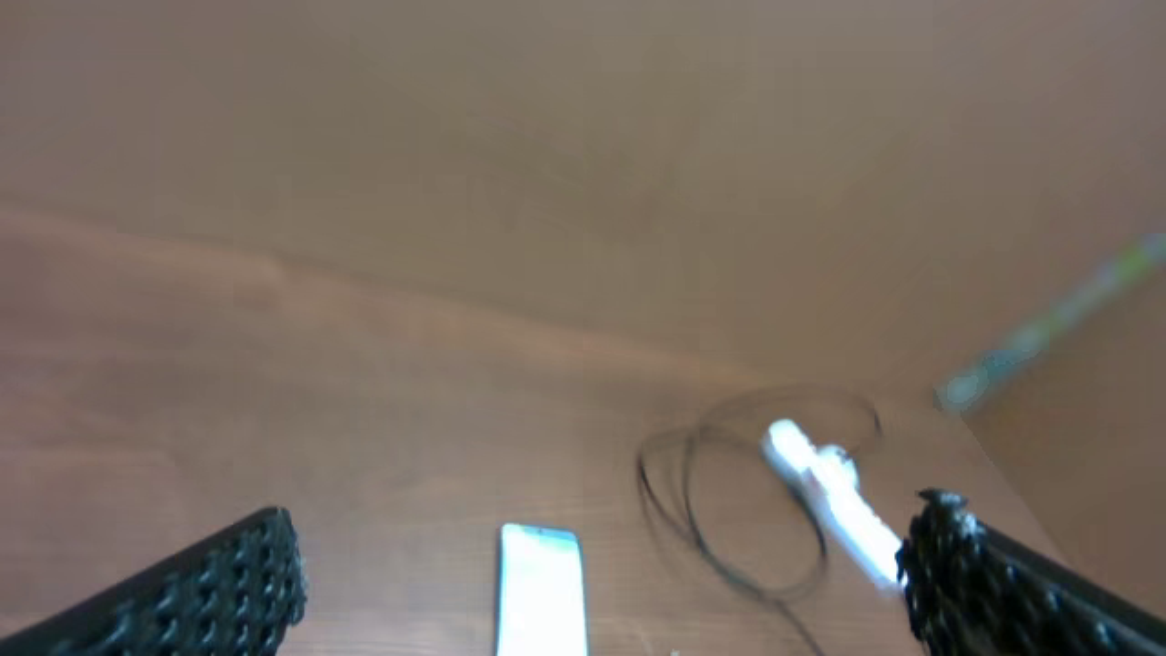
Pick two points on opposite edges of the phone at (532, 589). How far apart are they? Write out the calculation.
Actual size ≈ 7.2 cm
Opposite edges: (500, 589), (582, 589)
Apparent size = 582 - 500 = 82 px
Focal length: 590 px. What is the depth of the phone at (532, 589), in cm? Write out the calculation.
Distance = focal length · actual size / apparent size = 590 · 7.2 / 82 = 51.8 cm
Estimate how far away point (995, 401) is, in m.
1.016
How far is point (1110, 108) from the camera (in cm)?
68.1
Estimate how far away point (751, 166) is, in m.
0.663
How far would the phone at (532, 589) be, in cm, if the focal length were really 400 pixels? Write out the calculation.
Distance = focal length · actual size / apparent size = 400 · 7.2 / 82 = 35.1 cm
